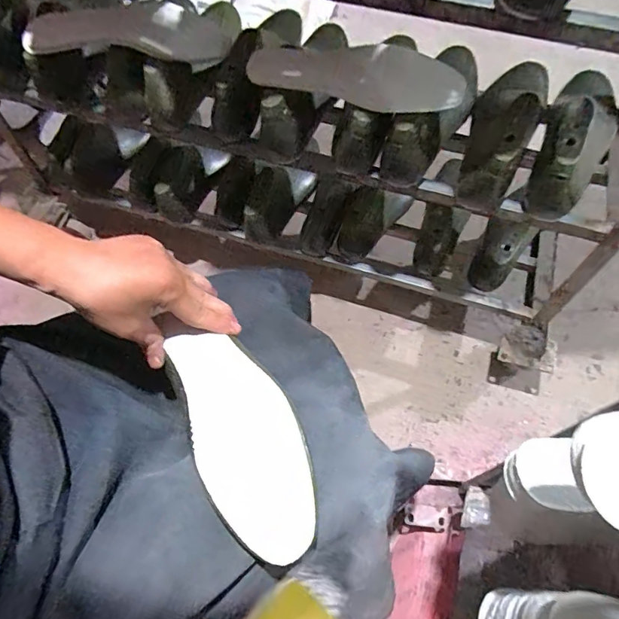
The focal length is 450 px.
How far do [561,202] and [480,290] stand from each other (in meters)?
0.260

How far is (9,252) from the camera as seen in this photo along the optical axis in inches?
12.66

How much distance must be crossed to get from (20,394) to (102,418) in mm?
70

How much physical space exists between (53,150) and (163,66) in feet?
1.193

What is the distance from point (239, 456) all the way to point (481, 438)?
60.2 cm

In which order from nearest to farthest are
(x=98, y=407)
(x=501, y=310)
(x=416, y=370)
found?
(x=98, y=407) < (x=501, y=310) < (x=416, y=370)

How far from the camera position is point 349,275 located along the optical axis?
93.9cm

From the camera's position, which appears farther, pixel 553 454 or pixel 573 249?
pixel 573 249

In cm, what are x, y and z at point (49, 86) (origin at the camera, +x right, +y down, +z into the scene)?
(-39.8, -33.8, 71.1)

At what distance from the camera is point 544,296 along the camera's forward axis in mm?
794

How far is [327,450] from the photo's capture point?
0.371 m

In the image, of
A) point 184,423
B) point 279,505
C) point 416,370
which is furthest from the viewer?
point 416,370

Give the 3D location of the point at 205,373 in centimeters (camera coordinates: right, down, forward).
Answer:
(-8.6, 5.4, 36.8)

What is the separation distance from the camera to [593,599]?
0.844 feet

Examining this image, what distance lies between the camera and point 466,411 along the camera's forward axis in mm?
819

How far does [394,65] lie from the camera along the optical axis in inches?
22.30

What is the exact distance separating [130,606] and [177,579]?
3.7cm

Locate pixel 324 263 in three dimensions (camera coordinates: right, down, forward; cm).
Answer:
(2.8, -8.2, 83.1)

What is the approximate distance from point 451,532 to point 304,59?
703mm

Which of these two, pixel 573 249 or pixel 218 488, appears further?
pixel 573 249

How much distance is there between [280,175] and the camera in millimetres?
842

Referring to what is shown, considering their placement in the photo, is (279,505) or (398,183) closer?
(279,505)

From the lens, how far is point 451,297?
78.8cm
